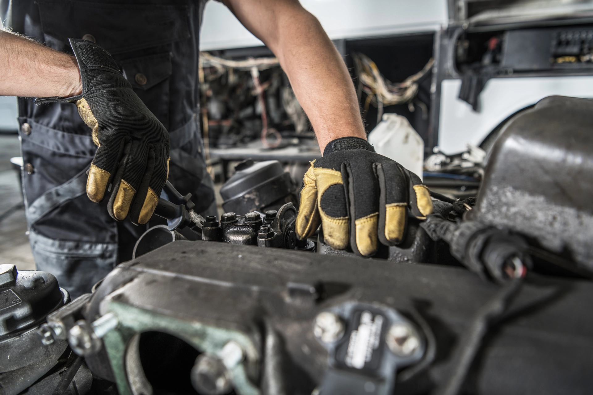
<question>Find the distance between the black glove cuff located at 85,64 and the camera.</question>
<answer>52.1 cm</answer>
<question>How far away from the viewer does the work glove located at 119,138 sit?</question>
<answer>46.5 cm</answer>
<question>Which is nearer to the camera, would you say: the spot at pixel 550,248 or the spot at pixel 126,214?</question>
<answer>the spot at pixel 550,248</answer>
